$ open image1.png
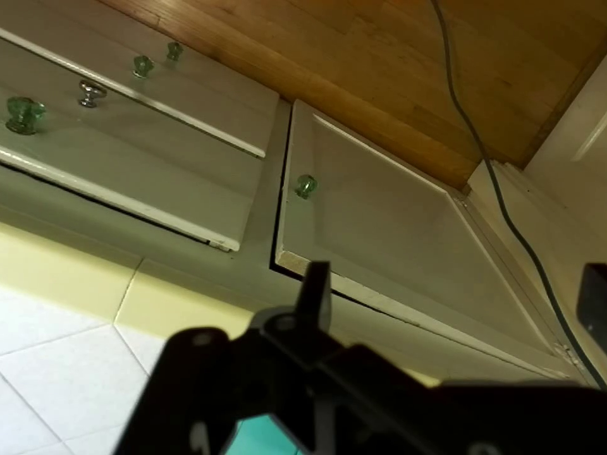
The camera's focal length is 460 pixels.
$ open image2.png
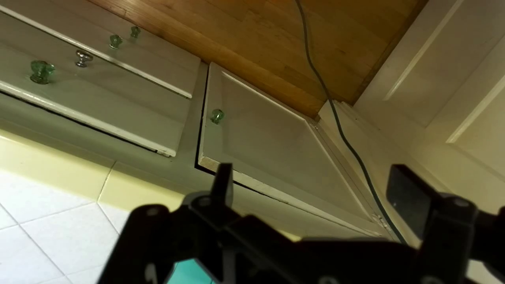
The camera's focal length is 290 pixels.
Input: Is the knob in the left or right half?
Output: Left
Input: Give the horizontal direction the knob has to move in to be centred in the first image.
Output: Right
